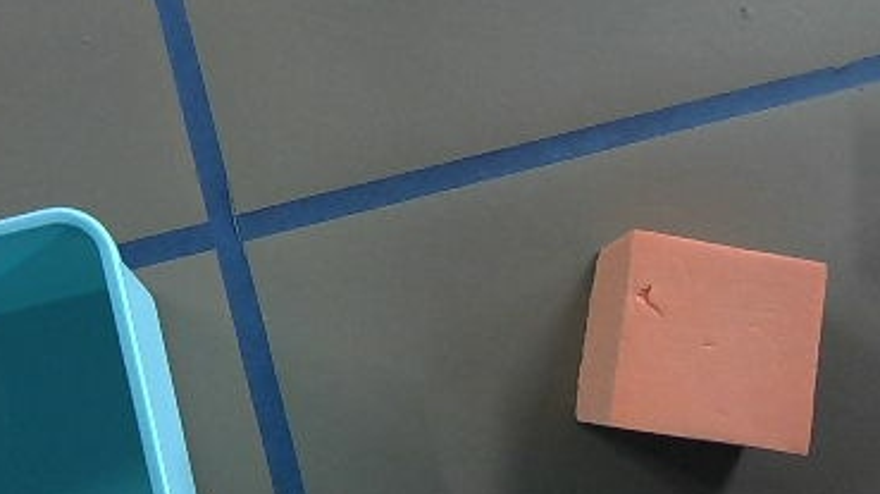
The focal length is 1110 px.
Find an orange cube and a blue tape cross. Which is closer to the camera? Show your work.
Orange cube: pixel (704, 332), depth ~ 34.1 cm
Blue tape cross: pixel (206, 144), depth ~ 39.3 cm
Depths: 34.1 < 39.3
Closer: orange cube
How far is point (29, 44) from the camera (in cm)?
39.2
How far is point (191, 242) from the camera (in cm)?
38.8
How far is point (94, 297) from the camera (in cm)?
37.8
